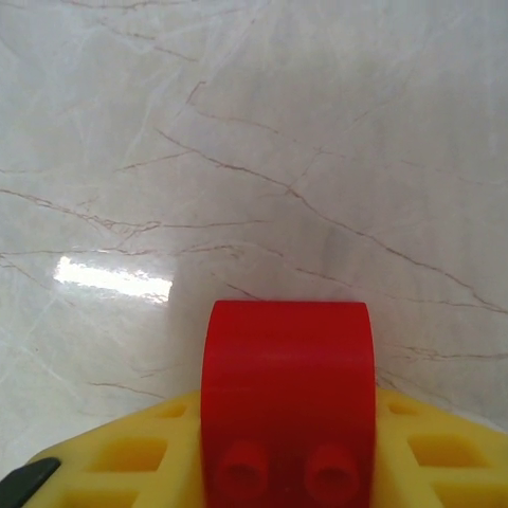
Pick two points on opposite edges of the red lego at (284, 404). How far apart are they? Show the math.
Actual span ≈ 3.0 cm
Edges: (201, 404), (375, 404)
Span in pixels = 375 - 201 = 174 px
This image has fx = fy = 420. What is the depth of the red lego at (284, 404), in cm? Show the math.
Depth = focal length · actual span / span in pixels = 420 · 3.0 / 174 = 7.2 cm
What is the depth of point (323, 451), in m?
0.07
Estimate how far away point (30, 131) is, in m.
0.08
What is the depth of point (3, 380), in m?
0.10
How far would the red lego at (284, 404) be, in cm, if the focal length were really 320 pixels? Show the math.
Depth = focal length · actual span / span in pixels = 320 · 3.0 / 174 = 5.5 cm
